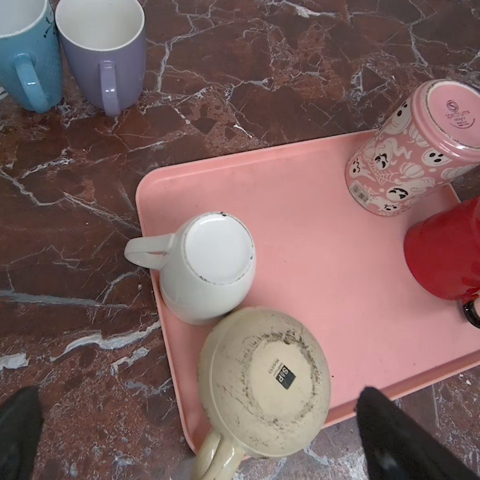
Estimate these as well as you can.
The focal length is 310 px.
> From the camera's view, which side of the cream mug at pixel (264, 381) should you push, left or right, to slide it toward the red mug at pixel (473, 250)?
left
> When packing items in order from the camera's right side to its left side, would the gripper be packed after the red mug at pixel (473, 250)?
yes
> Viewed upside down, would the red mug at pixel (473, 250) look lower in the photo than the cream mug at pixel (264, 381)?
yes
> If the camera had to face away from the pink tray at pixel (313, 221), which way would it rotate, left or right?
left
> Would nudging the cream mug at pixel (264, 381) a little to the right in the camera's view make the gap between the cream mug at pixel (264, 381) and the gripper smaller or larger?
larger
